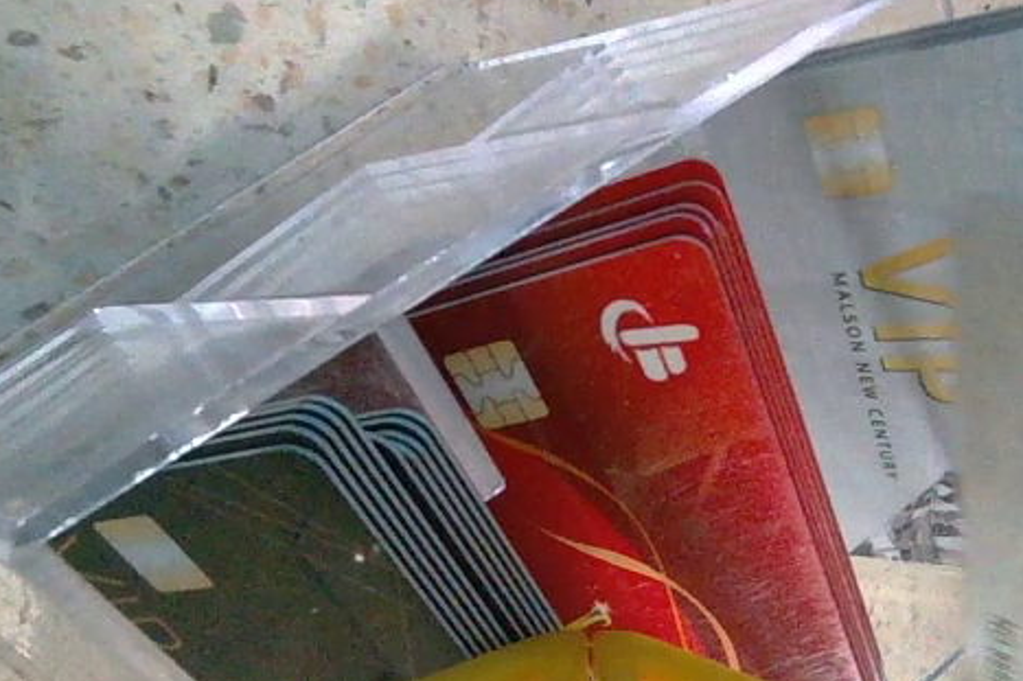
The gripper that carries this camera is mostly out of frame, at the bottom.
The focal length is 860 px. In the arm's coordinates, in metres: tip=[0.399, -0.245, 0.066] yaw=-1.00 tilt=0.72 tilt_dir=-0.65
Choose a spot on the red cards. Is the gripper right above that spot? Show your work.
Red cards: at (621, 406)
Where the gripper would land: (533, 633)
Error right in the picture ~ 0.005 m
Error up in the picture ~ 0.029 m
Picture right, in the arm's axes = (cos(yaw), sin(yaw)) = (cos(-1.00), sin(-1.00)) = (0.540, -0.841)
Picture up, in the arm's axes = (-sin(yaw), cos(yaw)) = (0.841, 0.540)
Move = error right * picture right + error up * picture up = 0.005 * (0.540, -0.841) + 0.029 * (0.841, 0.540) = (0.027, 0.011) m
Goal = tip + move = (0.399, -0.245) + (0.027, 0.011) = (0.426, -0.234) m
Length of the move = sqrt(0.027**2 + 0.011**2) = 0.029 m
Lined up (within 0.02 m)? 0.029 >= 0.02, so no
